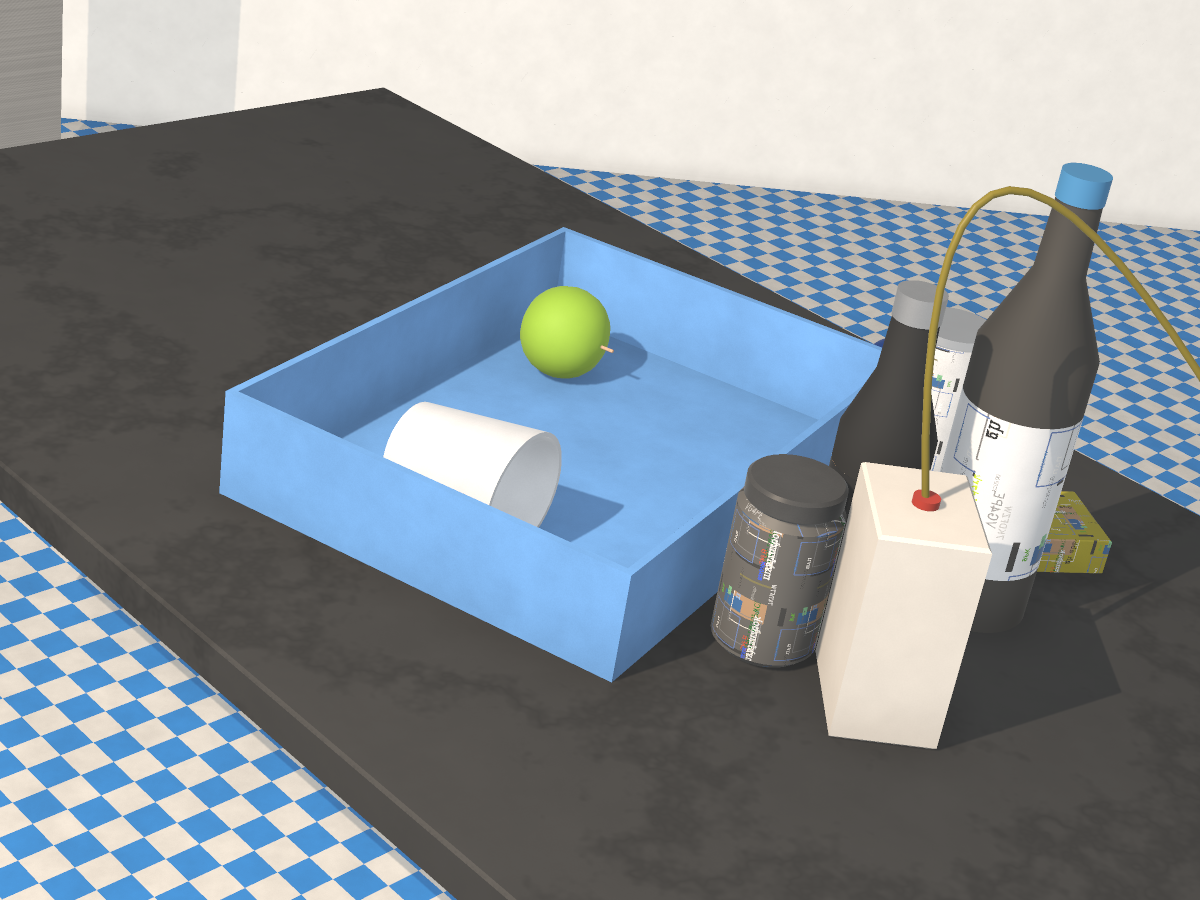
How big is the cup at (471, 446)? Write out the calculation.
Actual span ≈ 10.9 cm
Opposite edges: (403, 416), (556, 485)
Apparent span = sqrt((556 - 403)^2 + (485 - 416)^2) = 168 px
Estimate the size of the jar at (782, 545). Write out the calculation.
Actual span ≈ 12.7 cm
Opposite edges: (755, 664), (803, 457)
Apparent span = sqrt((803 - 755)^2 + (664 - 457)^2) = 212 px
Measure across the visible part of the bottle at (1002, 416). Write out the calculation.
Actual span ≈ 7.5 cm
Opposite edges: (958, 403), (1076, 439)
Apparent span = sqrt((1076 - 958)^2 + (439 - 403)^2) = 123 px
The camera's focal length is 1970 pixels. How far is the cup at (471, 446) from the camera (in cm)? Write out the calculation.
Distance = focal length * actual span / apparent span = 1970 * 10.9 / 168 = 127.8 cm
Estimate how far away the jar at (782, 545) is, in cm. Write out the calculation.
Distance = focal length * actual span / apparent span = 1970 * 12.7 / 212 = 118.0 cm
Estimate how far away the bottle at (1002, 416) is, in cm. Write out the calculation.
Distance = focal length * actual span / apparent span = 1970 * 7.5 / 123 = 120.1 cm
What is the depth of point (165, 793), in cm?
220.3
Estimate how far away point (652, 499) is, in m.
1.345
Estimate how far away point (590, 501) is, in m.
1.330
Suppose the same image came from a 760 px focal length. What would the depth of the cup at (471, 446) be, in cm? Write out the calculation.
Distance = focal length * actual span / apparent span = 760 * 10.9 / 168 = 49.3 cm
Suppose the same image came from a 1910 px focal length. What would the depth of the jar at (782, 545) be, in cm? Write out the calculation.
Distance = focal length * actual span / apparent span = 1910 * 12.7 / 212 = 114.4 cm
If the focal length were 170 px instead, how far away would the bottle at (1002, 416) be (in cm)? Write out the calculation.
Distance = focal length * actual span / apparent span = 170 * 7.5 / 123 = 10.4 cm
